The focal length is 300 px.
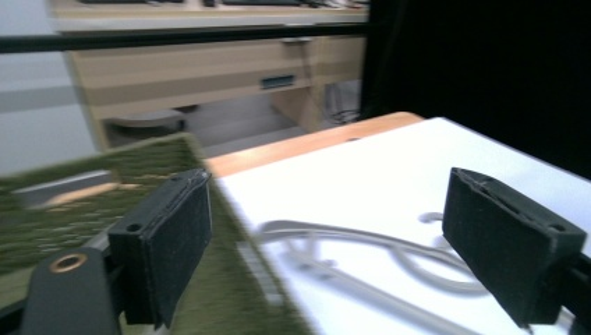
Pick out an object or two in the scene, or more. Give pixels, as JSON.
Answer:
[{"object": "table hanger", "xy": [363, 235]}]

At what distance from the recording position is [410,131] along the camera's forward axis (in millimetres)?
661

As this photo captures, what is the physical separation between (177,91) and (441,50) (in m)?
1.13

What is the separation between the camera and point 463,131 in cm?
67.4

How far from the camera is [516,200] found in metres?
0.08

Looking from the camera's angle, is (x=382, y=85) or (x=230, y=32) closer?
(x=230, y=32)

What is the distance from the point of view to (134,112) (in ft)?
4.32

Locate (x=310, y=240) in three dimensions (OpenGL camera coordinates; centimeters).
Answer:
(1.7, -9.2, -37.9)

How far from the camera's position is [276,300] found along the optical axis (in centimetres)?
19.4

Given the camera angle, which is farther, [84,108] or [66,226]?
[84,108]

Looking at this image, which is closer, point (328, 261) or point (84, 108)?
point (328, 261)

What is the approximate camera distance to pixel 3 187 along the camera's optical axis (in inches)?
10.95

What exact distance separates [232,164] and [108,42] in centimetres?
67.9

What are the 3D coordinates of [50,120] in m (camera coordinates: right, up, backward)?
(-0.933, 0.177, -1.141)

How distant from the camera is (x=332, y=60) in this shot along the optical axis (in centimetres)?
177.1

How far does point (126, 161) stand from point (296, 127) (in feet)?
5.51

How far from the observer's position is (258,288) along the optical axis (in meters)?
0.25

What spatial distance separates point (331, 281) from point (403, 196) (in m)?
0.20
